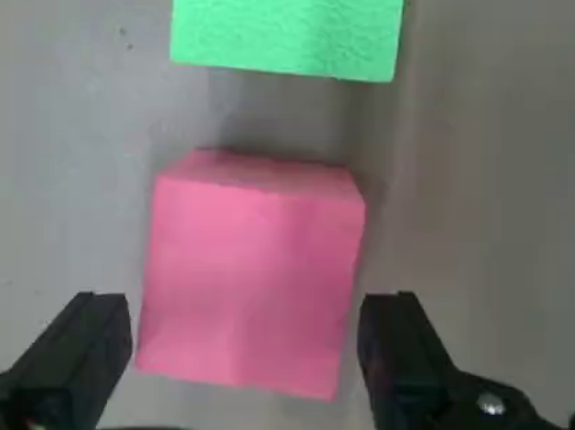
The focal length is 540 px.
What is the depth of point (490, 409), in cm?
9.0
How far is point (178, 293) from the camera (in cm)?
15.1
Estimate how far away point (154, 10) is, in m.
0.200
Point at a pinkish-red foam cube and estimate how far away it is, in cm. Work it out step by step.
Position in the image: (256, 236)
Opposite edges: (148, 257), (352, 286)
Size in pixels = √((352 - 148)² + (286 - 257)²) = 206 px
Real size ≈ 5.8 cm
Distance from the camera = focal length × real size / size in pixels = 540 × 5.8 / 206 = 15.2 cm
